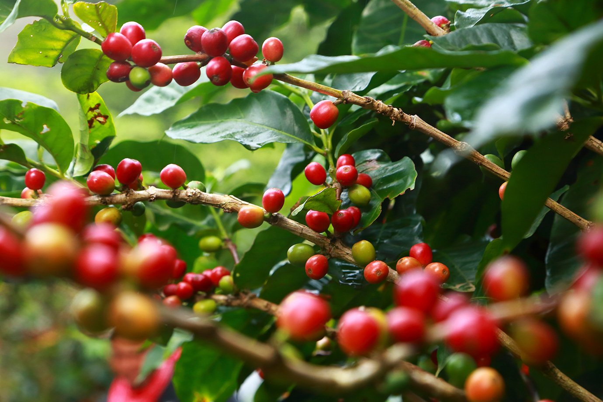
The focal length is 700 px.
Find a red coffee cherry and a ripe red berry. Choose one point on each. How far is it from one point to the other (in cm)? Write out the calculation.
Red coffee cherry: at (303, 316), depth ≈ 19.5 cm
Ripe red berry: at (417, 290), depth ≈ 19.9 cm
Offset across the image ≈ 3.3 cm
Depth offset = 19.9 - 19.5 = 0.4 cm
Distance = sqrt(offset across the image^2 + depth offset^2) = sqrt(3.3^2 + 0.4^2) = 3.3 cm
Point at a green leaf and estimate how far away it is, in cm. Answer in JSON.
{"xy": [247, 122], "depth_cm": 41.1}
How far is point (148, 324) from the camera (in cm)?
18.0
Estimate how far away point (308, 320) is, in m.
0.20
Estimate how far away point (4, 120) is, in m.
0.37
